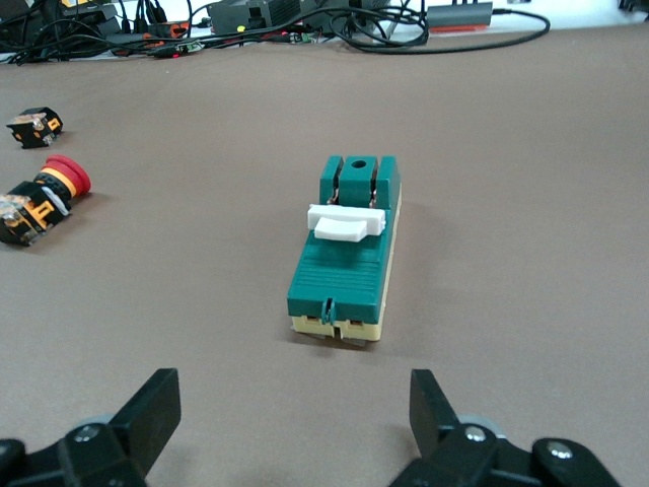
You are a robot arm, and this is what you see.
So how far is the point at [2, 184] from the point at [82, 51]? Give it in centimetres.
52.4 cm
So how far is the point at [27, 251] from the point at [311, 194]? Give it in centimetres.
21.5 cm
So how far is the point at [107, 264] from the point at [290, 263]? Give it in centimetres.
12.9 cm
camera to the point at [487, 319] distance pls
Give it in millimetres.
195 mm
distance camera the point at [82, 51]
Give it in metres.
0.759 m
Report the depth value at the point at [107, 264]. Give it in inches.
10.5 in
